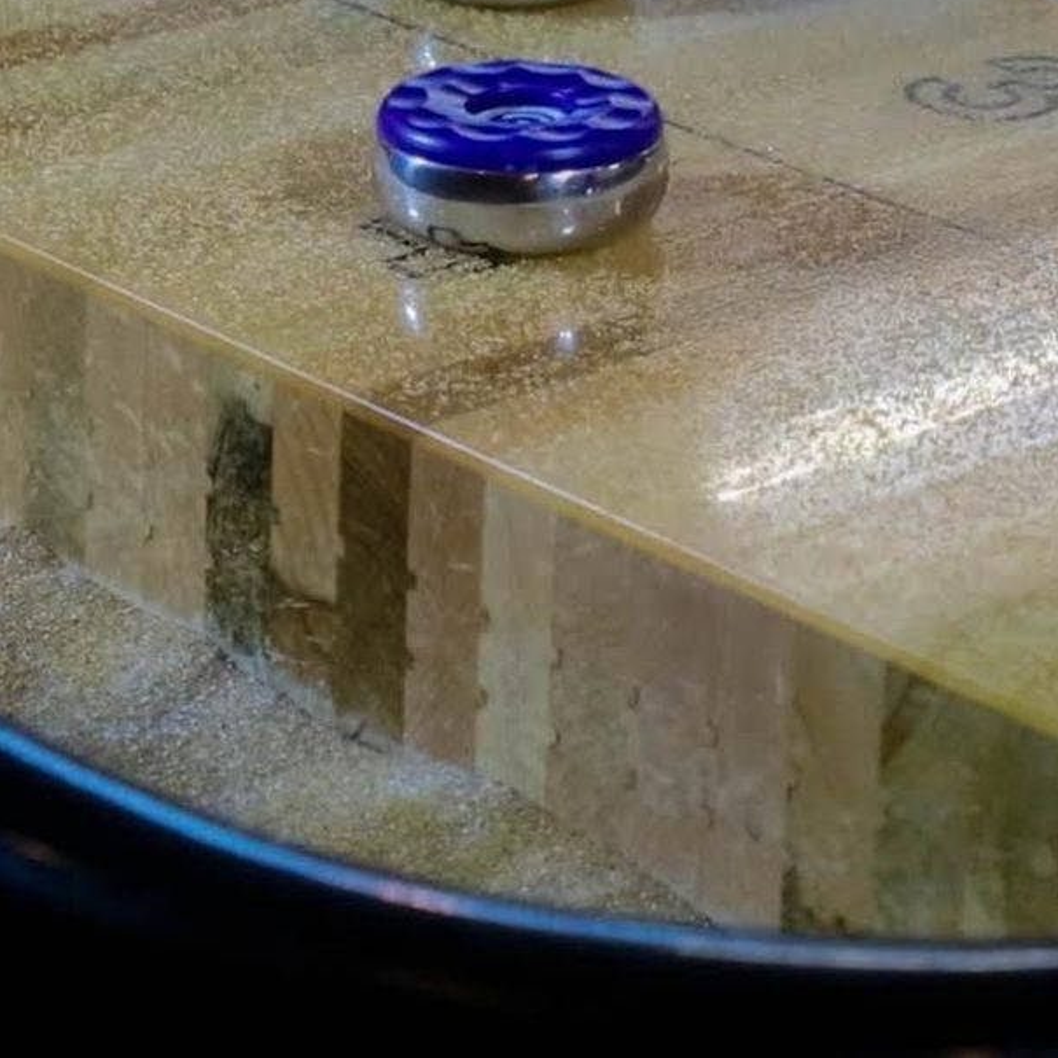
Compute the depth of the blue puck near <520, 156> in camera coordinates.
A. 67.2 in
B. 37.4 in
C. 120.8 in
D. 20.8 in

B

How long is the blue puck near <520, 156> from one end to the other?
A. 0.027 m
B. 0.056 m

B

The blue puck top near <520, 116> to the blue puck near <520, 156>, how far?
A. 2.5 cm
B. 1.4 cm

A

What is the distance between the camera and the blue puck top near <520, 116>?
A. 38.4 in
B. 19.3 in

A

